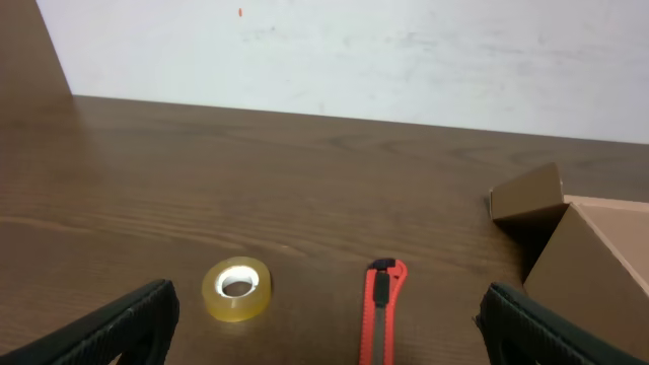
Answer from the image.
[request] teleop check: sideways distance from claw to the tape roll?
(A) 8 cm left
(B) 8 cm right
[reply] A
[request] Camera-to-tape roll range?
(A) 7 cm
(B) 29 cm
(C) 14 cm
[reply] B
